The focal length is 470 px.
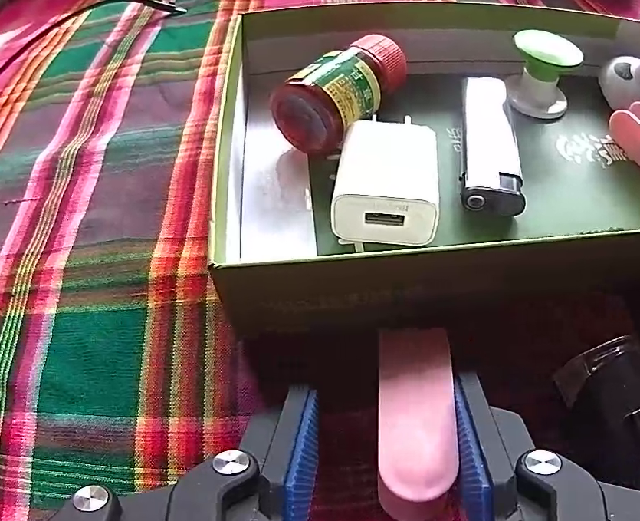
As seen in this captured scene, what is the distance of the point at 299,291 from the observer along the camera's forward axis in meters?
0.12

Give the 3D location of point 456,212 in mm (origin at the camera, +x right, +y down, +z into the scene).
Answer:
(48, -17, 162)

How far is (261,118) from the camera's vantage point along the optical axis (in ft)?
0.65

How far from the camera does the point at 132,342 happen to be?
0.14 m

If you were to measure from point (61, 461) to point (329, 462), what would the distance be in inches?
3.16

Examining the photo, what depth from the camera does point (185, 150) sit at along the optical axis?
0.19 metres

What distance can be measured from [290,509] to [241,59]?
7.01 inches

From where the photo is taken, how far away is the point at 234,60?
0.576ft

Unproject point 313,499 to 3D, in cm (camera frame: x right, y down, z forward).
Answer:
(-0.3, 6.1, 11.1)

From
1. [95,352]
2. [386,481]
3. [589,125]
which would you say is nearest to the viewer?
[386,481]

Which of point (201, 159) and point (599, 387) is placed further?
point (201, 159)

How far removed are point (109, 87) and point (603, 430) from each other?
263 mm

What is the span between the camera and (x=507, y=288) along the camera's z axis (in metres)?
0.12

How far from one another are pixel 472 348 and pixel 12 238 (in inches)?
7.15

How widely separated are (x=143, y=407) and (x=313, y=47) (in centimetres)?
17.2

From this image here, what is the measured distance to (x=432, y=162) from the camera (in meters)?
0.15

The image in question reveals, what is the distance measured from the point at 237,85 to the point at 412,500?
158 millimetres

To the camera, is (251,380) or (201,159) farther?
(201,159)

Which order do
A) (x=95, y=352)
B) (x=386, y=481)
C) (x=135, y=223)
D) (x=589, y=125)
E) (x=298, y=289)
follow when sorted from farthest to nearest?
1. (x=589, y=125)
2. (x=135, y=223)
3. (x=95, y=352)
4. (x=298, y=289)
5. (x=386, y=481)

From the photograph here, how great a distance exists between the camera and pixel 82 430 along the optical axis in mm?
122

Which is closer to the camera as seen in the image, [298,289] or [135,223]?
[298,289]

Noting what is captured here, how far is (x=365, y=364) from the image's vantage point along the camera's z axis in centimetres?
13.2

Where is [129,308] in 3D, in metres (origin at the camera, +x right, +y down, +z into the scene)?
(-0.063, 0.016, 0.147)
